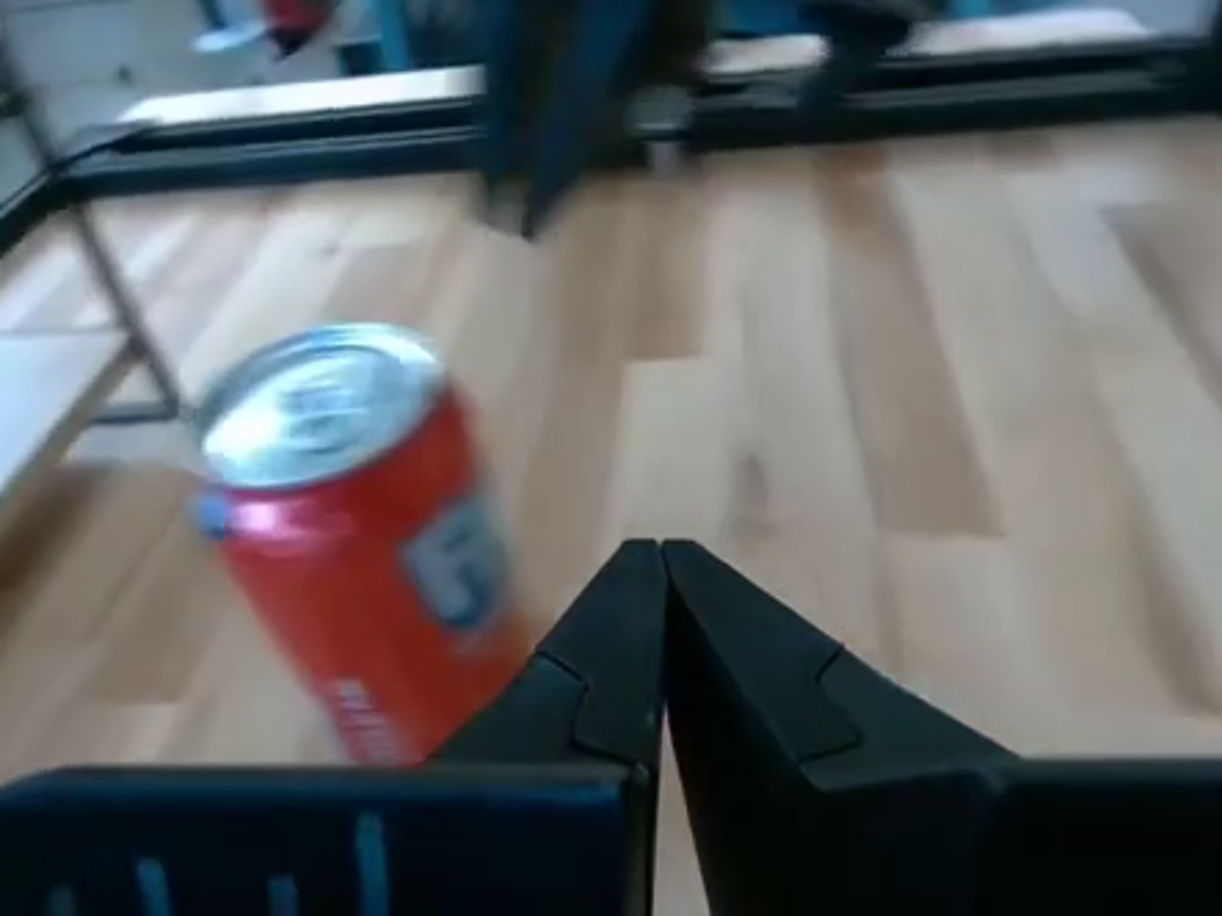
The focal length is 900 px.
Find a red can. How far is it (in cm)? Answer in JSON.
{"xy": [351, 525], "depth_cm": 18.3}
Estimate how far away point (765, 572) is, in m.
0.294
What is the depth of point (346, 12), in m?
3.638
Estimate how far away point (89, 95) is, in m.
3.539
